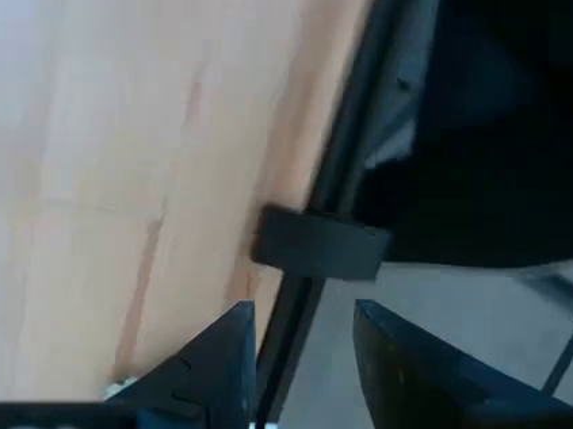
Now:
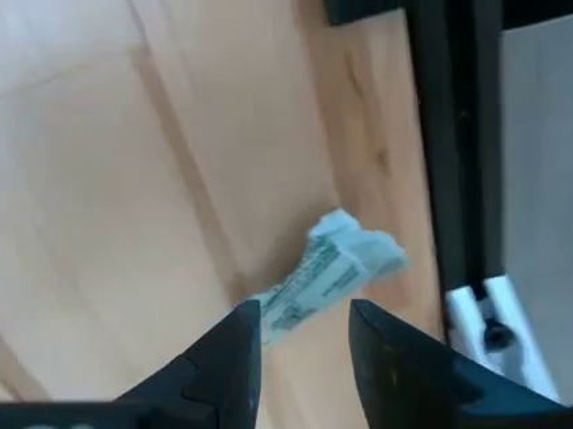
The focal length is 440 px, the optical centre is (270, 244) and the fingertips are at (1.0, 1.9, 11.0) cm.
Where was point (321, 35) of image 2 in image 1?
[244, 261]
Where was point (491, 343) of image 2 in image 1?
out of view
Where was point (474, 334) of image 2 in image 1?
out of view
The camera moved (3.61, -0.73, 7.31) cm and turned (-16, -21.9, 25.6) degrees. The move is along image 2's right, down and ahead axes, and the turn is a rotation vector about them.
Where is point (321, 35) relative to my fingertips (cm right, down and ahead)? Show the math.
Match in image 1: (244, 261)
Lens distortion: small
Corrected for the turn = (244, 261) rotated by (16, 21.9, -25.6) degrees = (396, 107)
Shift in x = 396 - 321 = 75 px
Pixels from centre = 396 - 270 = 126 px
Depth = (focal length · move right - pixels from centre · move ahead) / shift = (440 · 3.61 - 126 · 7.31) / 75 = (1588.4 - 921.06) / 75 = 667.34 / 75 = 8.9 cm
Right of the camera = (x - centre x) · depth / focal length = (321 - 270) · 8.9 / 440 = 1.0 cm
Down from the camera = (y - centre y) · depth / focal length = (35 - 244) · 8.9 / 440 = -4.2 cm
Offset = (right, down, depth) - fingertips = (1.0, -4.2, 8.9) - (1.0, 1.9, 11.0) = (0.0, -6.1, -2.1) cm
Between the fingers? no
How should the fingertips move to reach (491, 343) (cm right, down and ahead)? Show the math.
Match in image 1: out of view, so can't triangulate
Estimated depth ≈ 13.3 cm
Right of the camera = (x - centre x) · depth / focal length = (491 - 270) · 13.3 / 440 = 6.7 cm
Down from the camera = (y - centre y) · depth / focal length = (343 - 244) · 13.3 / 440 = 3.0 cm
Offset = (right, down, depth) - fingertips = (6.7, 3.0, 13.3) - (1.0, 1.9, 11.0) = (5.7, 1.1, 2.3) cm
Between the fingers? no
